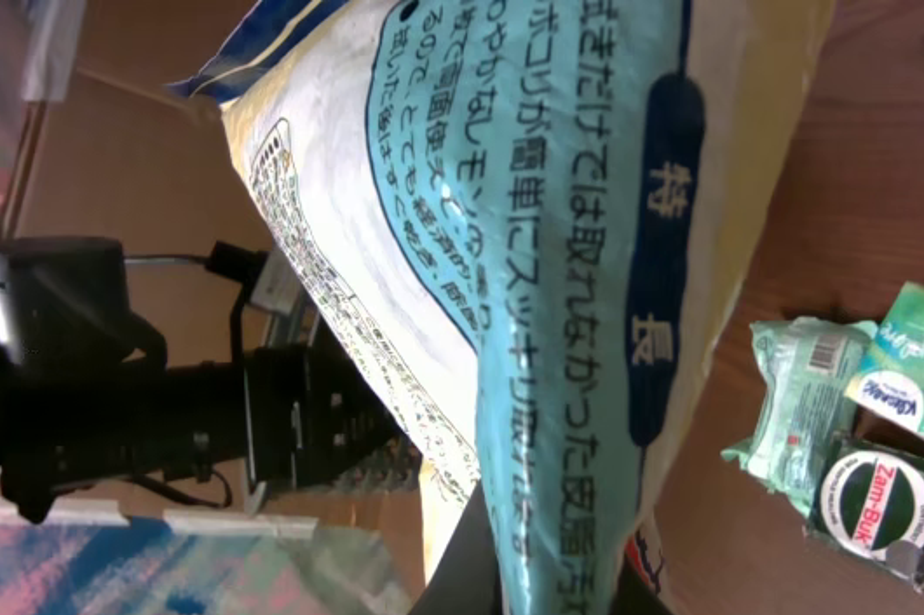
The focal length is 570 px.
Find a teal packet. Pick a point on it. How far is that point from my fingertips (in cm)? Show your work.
Where the fingertips would meet: pixel (516, 519), depth ≈ 9.5 cm
Teal packet: pixel (808, 349), depth ≈ 34.6 cm
Forward = object depth − fingertip depth = 34.6 − 9.5 = 25.1 cm
Right of the fingertips ≈ 17.8 cm
Down from the fingertips ≈ -1.1 cm
Total distance = √(forward² + right² + down²) = √(25.1² + 17.8² + (-1.1)²) = 30.8 cm
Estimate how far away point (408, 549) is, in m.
0.872
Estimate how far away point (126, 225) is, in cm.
70.7
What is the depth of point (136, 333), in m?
0.281
